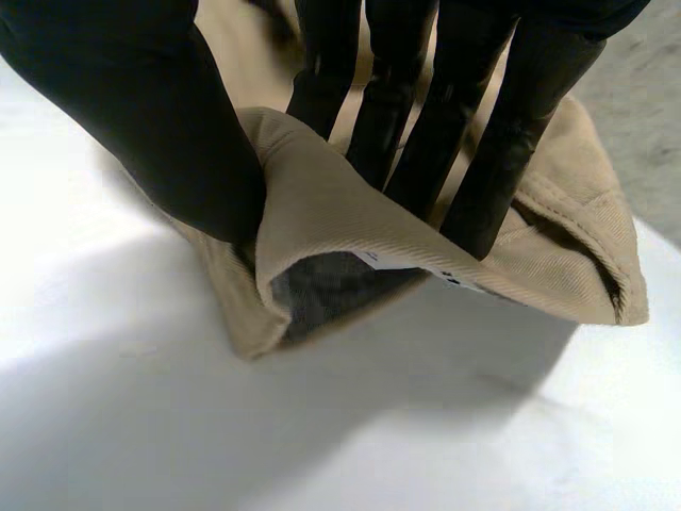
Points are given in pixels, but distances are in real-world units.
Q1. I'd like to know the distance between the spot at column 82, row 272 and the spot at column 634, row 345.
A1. My estimate is 27.6 cm.

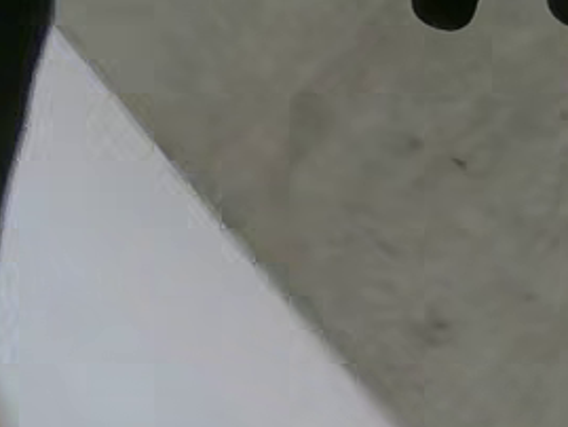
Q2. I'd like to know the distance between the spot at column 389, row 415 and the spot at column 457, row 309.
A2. My estimate is 9.6 cm.

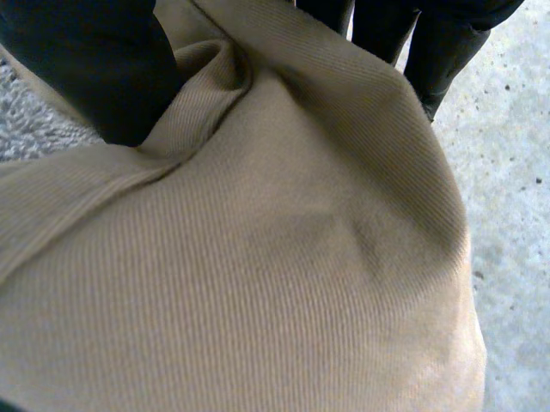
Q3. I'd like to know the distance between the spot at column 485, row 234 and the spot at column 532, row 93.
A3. My estimate is 20.0 cm.

